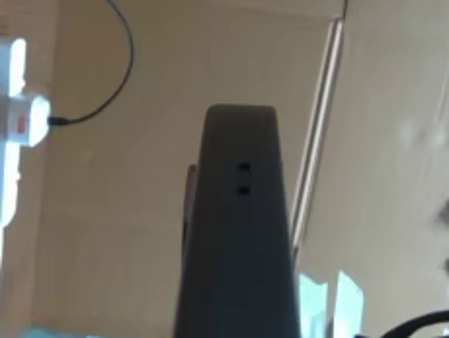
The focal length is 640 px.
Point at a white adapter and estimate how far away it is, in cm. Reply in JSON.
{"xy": [16, 122], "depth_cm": 66.3}
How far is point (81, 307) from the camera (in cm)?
112.9
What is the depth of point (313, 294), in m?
1.119
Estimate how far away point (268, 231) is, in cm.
9.9
